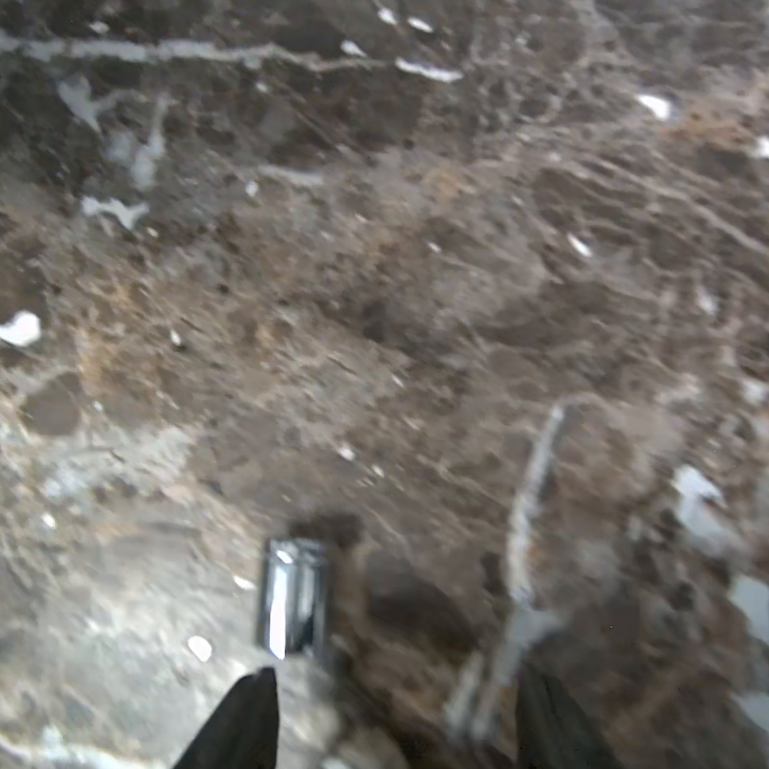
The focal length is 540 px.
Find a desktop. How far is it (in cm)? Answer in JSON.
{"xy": [459, 230], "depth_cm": 13.3}
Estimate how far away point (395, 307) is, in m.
0.131
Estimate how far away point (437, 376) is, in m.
0.127
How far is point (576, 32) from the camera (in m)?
0.140
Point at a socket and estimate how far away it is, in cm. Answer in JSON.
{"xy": [295, 597], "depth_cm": 10.7}
